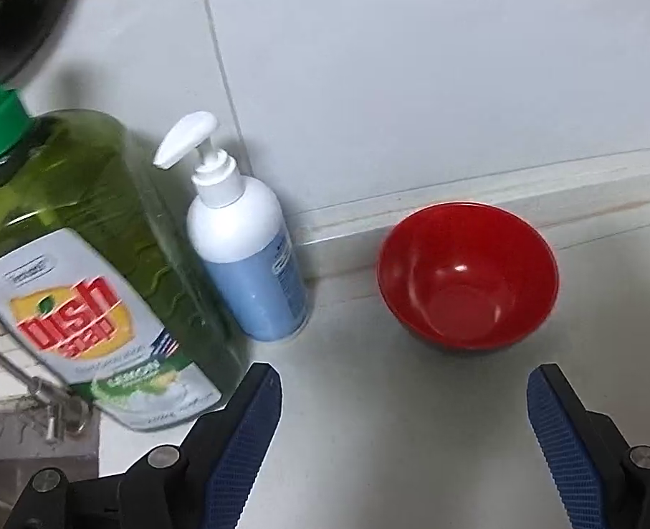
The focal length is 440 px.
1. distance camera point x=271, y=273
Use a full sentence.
Point x=271, y=273 lies at roughly 25.5 cm from the camera.
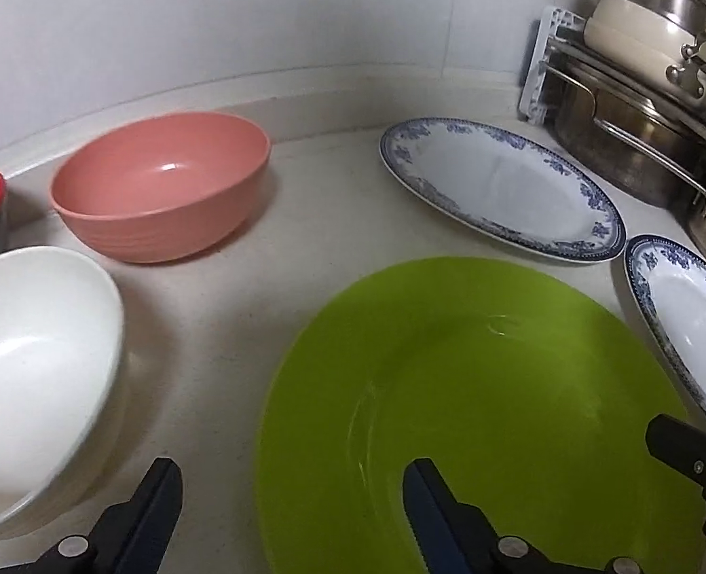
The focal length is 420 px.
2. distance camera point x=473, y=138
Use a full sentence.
Point x=473, y=138 lies at roughly 36.6 cm from the camera.
